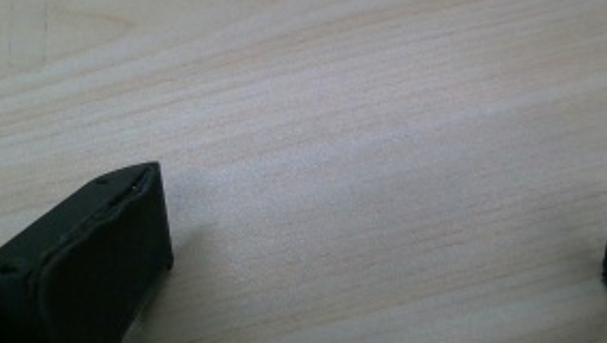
Question: How much distance separates the camera from the surface at (116,277)? A rough figure will do. Reply in plain English.
Answer: The surface at (116,277) sits about 0.07m away.

Question: Which is further into the scene, the surface at (301,187) or the surface at (252,22)? Reply in plain English.
Answer: The surface at (252,22) is more distant.

Question: How far is the surface at (309,341) from where the picture was taken? A rough figure will do. Reply in plain English.
Answer: 0.09m.

